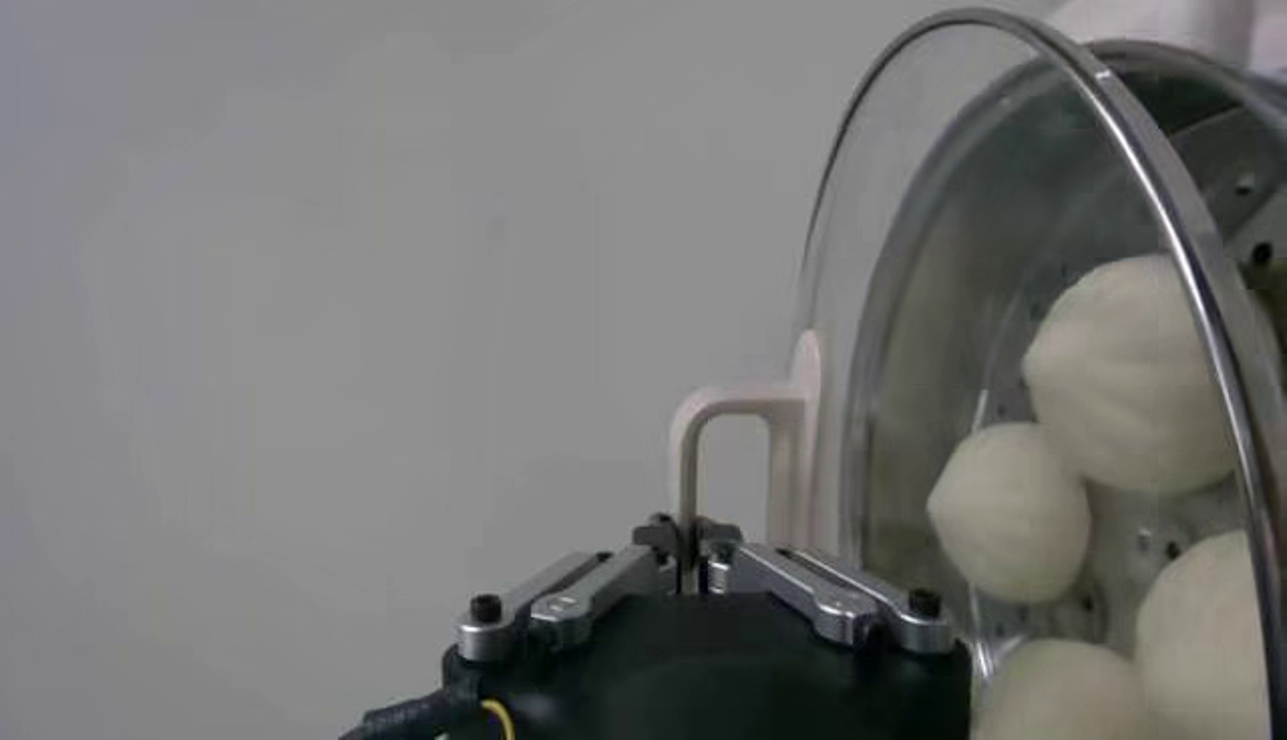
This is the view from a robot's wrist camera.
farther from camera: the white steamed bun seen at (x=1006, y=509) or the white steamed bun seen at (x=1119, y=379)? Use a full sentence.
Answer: Between the white steamed bun seen at (x=1006, y=509) and the white steamed bun seen at (x=1119, y=379), the greater distance from the camera belongs to the white steamed bun seen at (x=1006, y=509).
